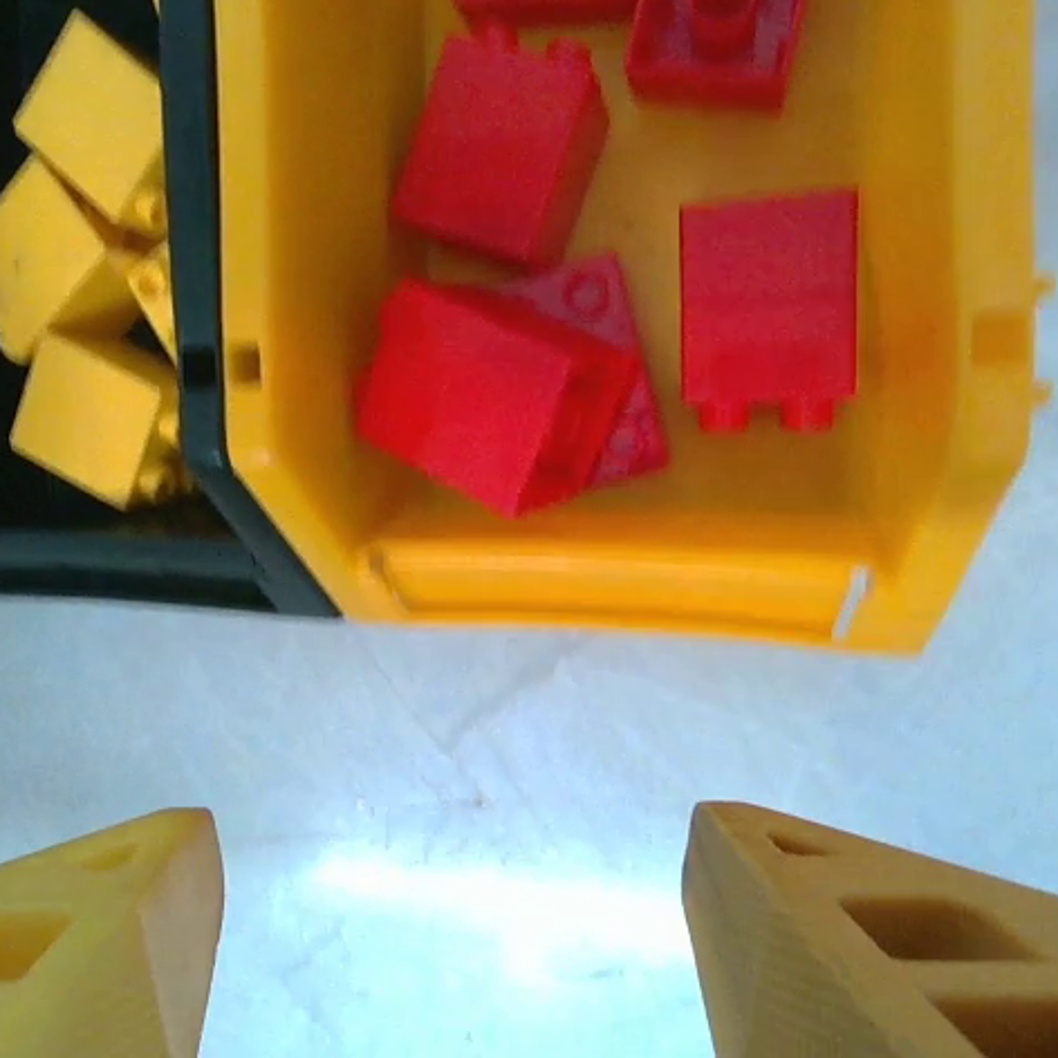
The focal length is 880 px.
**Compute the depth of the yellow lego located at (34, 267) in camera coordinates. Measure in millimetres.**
About 216 mm.

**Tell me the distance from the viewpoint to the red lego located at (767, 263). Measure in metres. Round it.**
Around 0.16 m.

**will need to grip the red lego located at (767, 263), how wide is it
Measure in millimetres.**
My estimate is 31 mm.

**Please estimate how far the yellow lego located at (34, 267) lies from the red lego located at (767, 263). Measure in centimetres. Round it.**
~17 cm

